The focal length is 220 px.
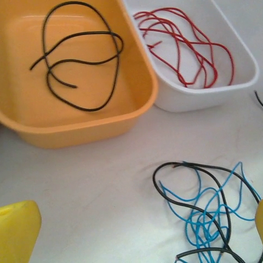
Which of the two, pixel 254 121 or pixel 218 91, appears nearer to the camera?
pixel 218 91

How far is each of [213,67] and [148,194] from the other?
24.1 cm

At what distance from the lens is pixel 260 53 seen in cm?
41.6

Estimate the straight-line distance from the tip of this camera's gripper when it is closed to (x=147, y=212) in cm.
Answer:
14.8

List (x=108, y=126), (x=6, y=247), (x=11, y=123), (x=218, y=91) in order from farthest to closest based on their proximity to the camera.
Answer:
1. (x=218, y=91)
2. (x=108, y=126)
3. (x=11, y=123)
4. (x=6, y=247)

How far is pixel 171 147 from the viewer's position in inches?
10.81

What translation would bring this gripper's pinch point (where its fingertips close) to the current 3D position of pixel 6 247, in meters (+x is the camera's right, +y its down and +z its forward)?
(-0.050, 0.005, -0.017)

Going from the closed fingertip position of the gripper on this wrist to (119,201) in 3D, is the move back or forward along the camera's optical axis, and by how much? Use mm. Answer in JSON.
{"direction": "forward", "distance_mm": 138}

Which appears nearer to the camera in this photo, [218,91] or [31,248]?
[31,248]

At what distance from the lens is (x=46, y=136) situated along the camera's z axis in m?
0.193

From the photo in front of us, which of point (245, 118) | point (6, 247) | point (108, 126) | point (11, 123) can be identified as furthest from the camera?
point (245, 118)

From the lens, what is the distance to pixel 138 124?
0.281m

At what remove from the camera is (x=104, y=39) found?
336 millimetres

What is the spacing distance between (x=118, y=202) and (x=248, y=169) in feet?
0.595

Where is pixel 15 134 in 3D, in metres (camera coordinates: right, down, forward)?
(-0.128, 0.003, 0.243)

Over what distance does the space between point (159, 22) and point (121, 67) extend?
0.425 feet

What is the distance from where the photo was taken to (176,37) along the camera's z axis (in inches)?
14.46

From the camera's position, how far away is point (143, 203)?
0.768 ft

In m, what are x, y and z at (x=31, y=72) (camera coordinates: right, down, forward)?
(-0.128, -0.075, 0.282)

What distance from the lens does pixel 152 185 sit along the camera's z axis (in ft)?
0.807

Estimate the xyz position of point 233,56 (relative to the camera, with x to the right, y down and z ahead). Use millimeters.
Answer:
(158, -116, 322)

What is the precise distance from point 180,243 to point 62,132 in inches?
6.48

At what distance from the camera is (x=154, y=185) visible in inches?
8.84

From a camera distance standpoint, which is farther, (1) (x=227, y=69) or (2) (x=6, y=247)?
(1) (x=227, y=69)

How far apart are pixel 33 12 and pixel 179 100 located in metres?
0.248

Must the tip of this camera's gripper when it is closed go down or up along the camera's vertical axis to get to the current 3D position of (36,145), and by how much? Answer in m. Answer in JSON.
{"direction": "up", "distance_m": 0.020}

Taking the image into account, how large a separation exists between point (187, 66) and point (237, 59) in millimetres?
75
